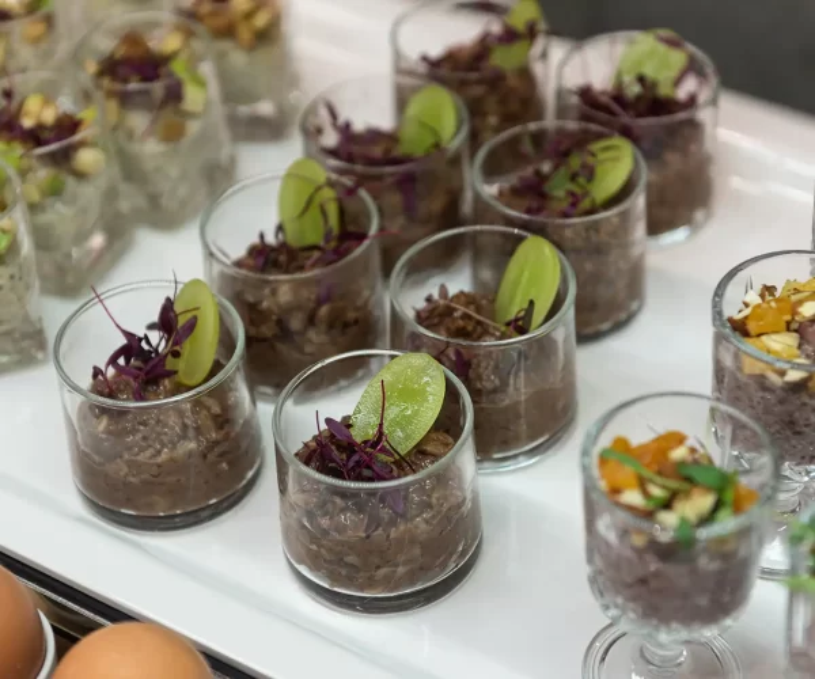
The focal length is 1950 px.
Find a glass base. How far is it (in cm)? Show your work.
Position in the image: (389, 600)
Edges: (313, 598), (469, 576)
Apparent span = √((469 − 313)² + (598 − 576)²) = 158 px
Real span ≈ 4.6 cm
Depth = focal length × real span / apparent span = 1950 × 4.6 / 158 = 56.8 cm
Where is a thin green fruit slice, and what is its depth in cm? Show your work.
Position in the image: (200, 336)
Edges: (193, 386), (198, 279)
Apparent span = √((198 − 193)² + (386 − 279)²) = 107 px
Real span ≈ 3.3 cm
Depth = focal length × real span / apparent span = 1950 × 3.3 / 107 = 60.1 cm
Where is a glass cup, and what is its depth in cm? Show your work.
Position in the image: (375, 516)
Edges: (315, 364), (421, 606)
Apparent span = √((421 − 315)² + (606 − 364)²) = 264 px
Real span ≈ 7.5 cm
Depth = focal length × real span / apparent span = 1950 × 7.5 / 264 = 55.4 cm
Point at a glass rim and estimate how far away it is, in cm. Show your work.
Position in the image: (370, 485)
Edges: (272, 420), (473, 436)
Apparent span = √((473 − 272)² + (436 − 420)²) = 202 px
Real span ≈ 5.6 cm
Depth = focal length × real span / apparent span = 1950 × 5.6 / 202 = 54.1 cm
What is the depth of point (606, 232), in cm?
63.2
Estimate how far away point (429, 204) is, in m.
0.670
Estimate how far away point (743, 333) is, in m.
0.547
